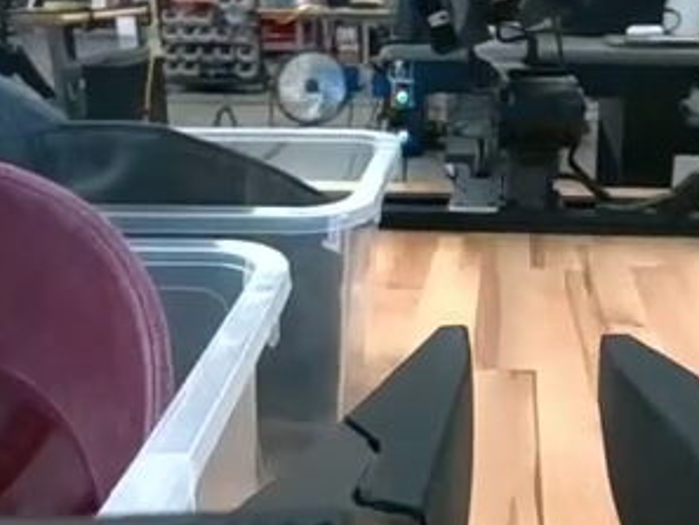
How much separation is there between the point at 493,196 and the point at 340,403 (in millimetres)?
407

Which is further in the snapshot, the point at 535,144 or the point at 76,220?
the point at 535,144

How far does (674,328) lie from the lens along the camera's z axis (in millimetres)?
530

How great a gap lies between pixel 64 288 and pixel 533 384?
0.991ft

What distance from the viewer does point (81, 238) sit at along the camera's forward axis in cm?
23.7

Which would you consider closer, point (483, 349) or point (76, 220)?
point (76, 220)

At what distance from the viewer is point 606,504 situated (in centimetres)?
35.3

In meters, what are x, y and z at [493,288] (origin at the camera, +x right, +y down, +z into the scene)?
(0.118, 0.021, 0.613)

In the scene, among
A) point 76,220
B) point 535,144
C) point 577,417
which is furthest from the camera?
point 535,144

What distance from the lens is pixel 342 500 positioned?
0.205ft

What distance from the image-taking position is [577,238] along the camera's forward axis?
720mm

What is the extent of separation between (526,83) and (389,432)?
679 millimetres

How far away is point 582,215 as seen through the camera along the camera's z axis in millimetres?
739

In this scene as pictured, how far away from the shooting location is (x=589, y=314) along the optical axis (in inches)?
21.92

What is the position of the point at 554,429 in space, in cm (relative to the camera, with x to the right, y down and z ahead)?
(11.5, 9.3, 41.6)

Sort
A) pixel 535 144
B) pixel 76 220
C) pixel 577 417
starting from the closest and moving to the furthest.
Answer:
pixel 76 220 < pixel 577 417 < pixel 535 144

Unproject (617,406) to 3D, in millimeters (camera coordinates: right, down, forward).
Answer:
(33, 18, 91)

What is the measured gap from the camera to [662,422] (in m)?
0.08

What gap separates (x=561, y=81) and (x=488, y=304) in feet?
0.86

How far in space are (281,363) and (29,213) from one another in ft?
0.62

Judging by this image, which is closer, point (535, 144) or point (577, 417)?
point (577, 417)

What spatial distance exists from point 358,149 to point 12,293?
25.6 cm

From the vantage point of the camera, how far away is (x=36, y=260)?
0.808 feet
